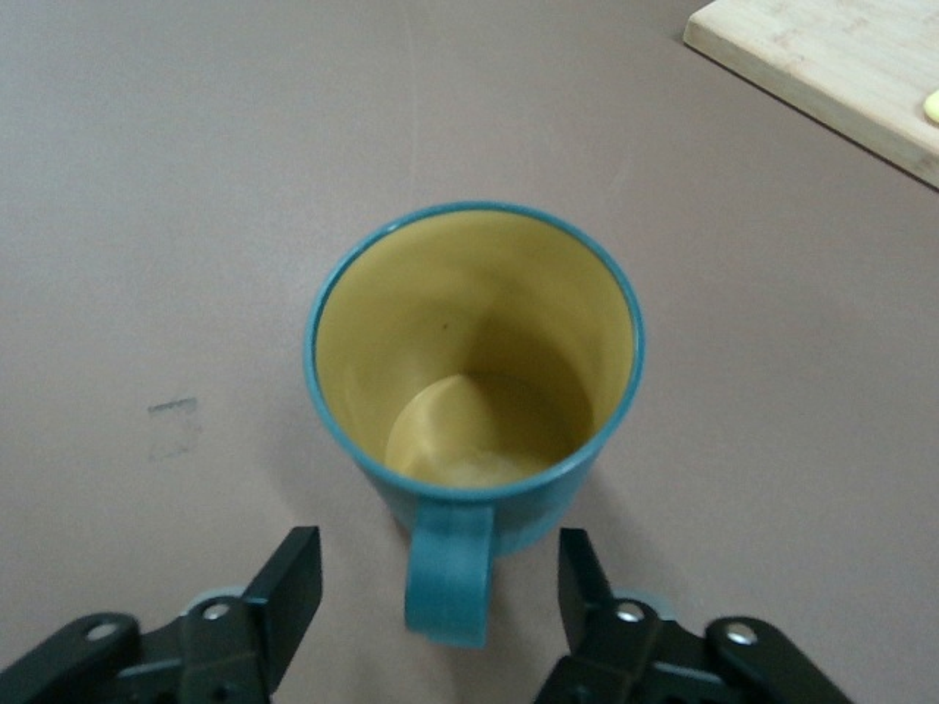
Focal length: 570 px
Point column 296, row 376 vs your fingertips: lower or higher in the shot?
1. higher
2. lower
1. higher
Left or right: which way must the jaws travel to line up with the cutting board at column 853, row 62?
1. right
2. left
1. right
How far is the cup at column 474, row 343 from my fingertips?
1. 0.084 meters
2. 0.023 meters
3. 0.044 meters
1. 0.084 meters
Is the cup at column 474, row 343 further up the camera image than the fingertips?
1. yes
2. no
1. yes
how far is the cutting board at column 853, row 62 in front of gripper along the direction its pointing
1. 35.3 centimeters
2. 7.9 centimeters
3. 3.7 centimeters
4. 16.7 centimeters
4. 16.7 centimeters
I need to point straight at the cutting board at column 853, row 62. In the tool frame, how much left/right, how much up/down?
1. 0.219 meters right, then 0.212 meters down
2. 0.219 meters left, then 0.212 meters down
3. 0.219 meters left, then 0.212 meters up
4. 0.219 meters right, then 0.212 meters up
4. 0.219 meters right, then 0.212 meters up
